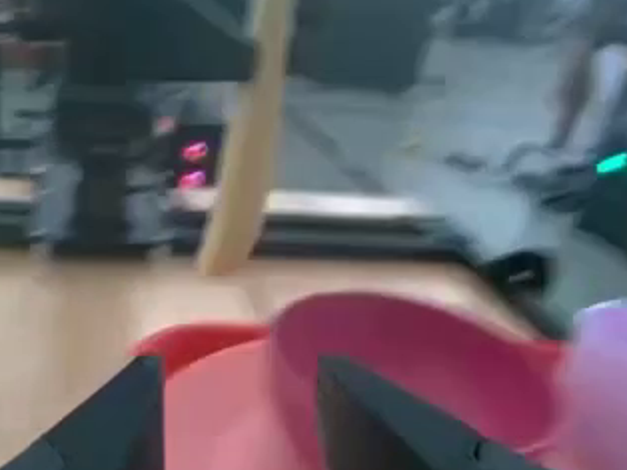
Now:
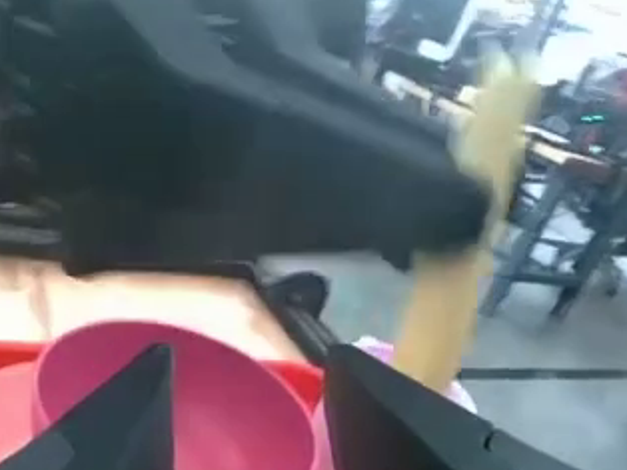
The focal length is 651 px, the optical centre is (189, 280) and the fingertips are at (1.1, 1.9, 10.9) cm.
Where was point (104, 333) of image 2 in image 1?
[328, 300]
